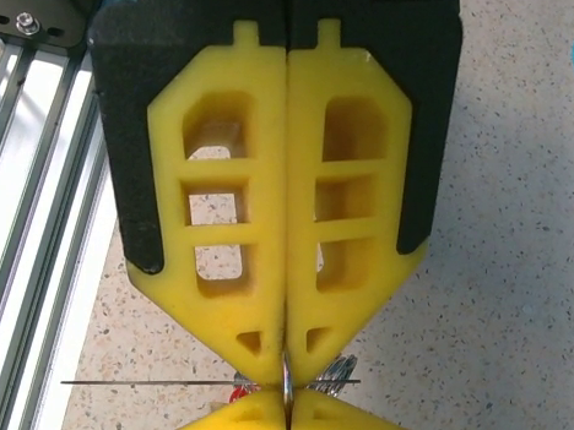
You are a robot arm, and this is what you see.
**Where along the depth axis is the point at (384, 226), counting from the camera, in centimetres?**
8.3 centimetres

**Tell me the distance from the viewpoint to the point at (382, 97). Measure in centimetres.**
7.5 centimetres

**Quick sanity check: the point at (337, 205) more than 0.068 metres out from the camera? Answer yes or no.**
Yes

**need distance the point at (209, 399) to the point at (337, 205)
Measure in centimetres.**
21.9 centimetres

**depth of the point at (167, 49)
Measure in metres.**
0.067 metres

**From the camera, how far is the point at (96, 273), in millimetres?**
284 millimetres

